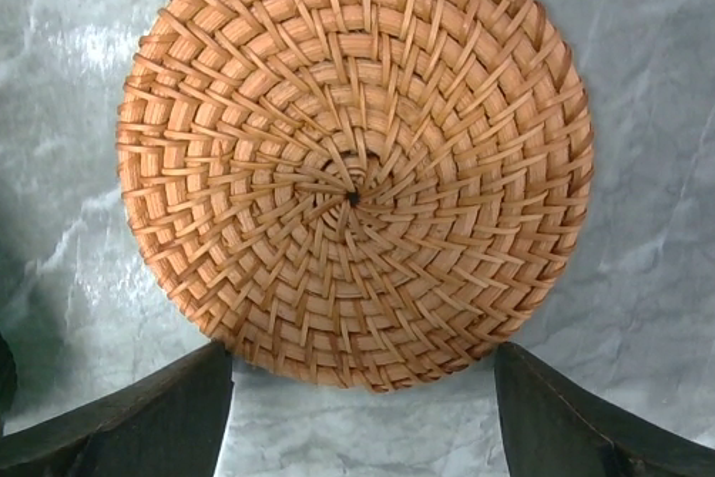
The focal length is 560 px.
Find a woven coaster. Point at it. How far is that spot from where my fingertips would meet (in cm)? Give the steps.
Where the fingertips would meet: pixel (362, 352), depth: about 14.9 cm
Woven coaster: pixel (352, 165), depth: about 12.5 cm
Ahead = object depth - fingertip depth = 12.5 - 14.9 = -2.4 cm
Right of the fingertips: about -0.1 cm
Down from the fingertips: about -4.5 cm
Distance = sqrt(ahead^2 + right^2 + down^2) = sqrt((-2.4)^2 + (-0.1)^2 + (-4.5)^2) = 5.1 cm
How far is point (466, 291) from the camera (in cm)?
13.7
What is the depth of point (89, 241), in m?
0.138
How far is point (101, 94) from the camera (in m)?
0.124
